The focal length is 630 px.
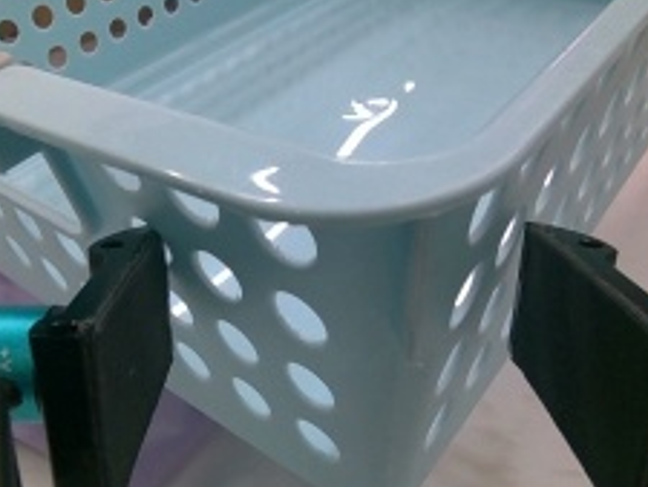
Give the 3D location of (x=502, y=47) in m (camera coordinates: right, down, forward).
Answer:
(0.084, -0.093, 0.305)

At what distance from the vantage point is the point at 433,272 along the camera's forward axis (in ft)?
0.27

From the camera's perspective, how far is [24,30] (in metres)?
0.25

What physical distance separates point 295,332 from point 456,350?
0.03m

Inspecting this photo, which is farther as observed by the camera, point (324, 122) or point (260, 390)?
point (324, 122)

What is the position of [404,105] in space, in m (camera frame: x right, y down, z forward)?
(0.034, -0.059, 0.271)

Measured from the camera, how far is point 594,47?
0.341 feet

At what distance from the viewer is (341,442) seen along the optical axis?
0.375 ft

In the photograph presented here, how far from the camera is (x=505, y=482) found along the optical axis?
0.21 m

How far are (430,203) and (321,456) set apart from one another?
7.5cm

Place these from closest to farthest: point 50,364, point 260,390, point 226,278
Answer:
1. point 50,364
2. point 226,278
3. point 260,390

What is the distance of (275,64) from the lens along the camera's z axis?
30.1 cm

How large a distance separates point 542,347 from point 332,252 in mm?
39

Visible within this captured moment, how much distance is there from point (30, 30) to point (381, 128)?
0.490 feet

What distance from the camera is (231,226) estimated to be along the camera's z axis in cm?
8.8

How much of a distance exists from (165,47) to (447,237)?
0.26 m

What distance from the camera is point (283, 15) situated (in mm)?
339

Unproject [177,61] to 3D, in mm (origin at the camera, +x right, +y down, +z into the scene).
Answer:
(-72, -88, 304)

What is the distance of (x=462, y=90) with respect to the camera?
0.911 feet

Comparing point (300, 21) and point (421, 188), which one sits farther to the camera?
point (300, 21)

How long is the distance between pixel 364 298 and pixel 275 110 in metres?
0.20

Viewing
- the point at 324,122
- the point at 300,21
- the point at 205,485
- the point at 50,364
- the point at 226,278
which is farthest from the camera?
the point at 300,21

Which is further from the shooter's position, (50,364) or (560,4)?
(560,4)
